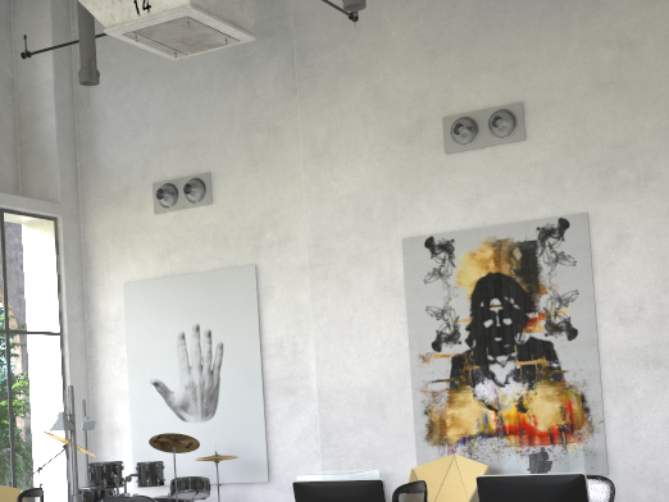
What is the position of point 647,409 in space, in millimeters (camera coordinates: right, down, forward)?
(3501, 1775, 12557)

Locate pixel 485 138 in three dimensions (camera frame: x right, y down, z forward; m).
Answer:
(1.81, -1.34, 13.78)

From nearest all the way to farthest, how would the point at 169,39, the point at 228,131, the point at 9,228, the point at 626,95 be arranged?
the point at 169,39 → the point at 626,95 → the point at 228,131 → the point at 9,228

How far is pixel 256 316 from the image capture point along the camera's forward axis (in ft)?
51.2

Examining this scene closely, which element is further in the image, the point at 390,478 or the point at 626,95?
the point at 390,478

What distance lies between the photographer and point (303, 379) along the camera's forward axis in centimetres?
1521

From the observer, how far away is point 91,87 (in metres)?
17.4

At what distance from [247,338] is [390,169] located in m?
3.21

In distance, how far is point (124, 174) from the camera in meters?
17.0

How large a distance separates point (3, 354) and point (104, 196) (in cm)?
2068

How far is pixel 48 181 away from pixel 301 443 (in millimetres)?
5712

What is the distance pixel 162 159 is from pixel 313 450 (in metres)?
4.90

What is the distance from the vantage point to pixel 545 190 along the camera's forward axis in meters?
13.4

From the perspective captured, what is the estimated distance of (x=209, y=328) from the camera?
15971mm

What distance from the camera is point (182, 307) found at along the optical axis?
16.2m

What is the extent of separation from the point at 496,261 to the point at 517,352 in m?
1.12

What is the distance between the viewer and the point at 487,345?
1351 cm

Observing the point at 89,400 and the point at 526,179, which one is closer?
the point at 526,179

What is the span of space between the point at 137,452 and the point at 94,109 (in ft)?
17.3

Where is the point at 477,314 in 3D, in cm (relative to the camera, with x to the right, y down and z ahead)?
(172, 77, 1360)

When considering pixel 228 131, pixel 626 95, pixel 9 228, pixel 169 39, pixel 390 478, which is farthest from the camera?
pixel 9 228

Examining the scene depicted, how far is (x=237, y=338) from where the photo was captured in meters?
15.7

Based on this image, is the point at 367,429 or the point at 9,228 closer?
the point at 367,429
